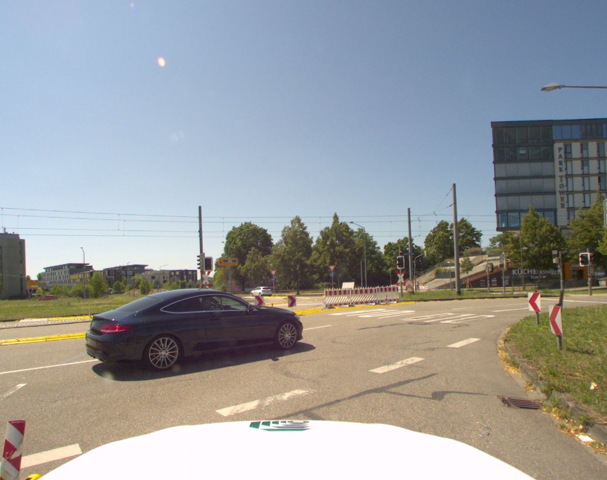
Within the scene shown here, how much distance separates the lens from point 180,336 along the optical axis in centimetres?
635

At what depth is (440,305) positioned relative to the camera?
66.7 feet

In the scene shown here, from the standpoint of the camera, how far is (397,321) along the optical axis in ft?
42.8

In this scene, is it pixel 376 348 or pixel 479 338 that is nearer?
pixel 376 348

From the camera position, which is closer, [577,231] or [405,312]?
[405,312]

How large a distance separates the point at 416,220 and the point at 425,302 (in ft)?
46.3

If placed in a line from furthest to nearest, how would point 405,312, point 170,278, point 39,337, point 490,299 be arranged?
point 170,278, point 490,299, point 405,312, point 39,337

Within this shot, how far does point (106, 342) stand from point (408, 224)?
35163 mm

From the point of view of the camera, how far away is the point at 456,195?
97.7 feet

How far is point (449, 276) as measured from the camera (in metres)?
70.1

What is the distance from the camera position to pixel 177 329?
634 centimetres

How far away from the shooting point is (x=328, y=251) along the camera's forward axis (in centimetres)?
5670

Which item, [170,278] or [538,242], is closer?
[538,242]

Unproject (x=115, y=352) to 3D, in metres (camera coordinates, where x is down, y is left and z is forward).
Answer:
(1.80, 3.06, 5.56)

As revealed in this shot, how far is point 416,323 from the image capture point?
12.6 m

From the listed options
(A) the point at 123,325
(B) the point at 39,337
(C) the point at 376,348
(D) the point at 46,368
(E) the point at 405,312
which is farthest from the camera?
(E) the point at 405,312

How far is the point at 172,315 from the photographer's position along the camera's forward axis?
630 cm

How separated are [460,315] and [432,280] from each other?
6016 cm

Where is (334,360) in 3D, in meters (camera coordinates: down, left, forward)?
(2.24, -0.57, 6.77)

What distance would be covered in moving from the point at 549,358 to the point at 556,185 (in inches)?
3002

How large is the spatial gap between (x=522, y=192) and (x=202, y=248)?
2358 inches

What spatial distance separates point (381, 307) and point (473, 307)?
4525mm

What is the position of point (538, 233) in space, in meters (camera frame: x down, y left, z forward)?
(-0.68, -32.21, 53.99)
